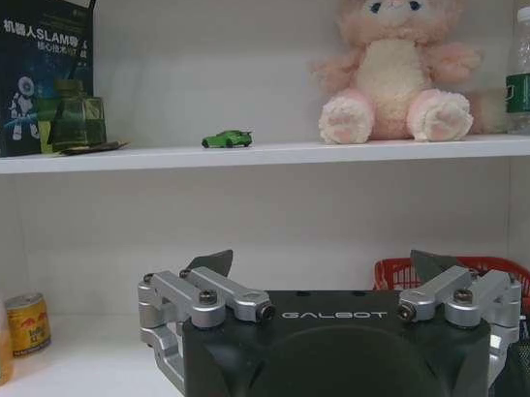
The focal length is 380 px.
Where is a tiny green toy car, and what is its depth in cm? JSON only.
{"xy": [226, 138], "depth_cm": 53.7}
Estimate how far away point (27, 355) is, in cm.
64.4
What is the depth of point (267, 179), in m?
0.716
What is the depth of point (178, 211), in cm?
73.8
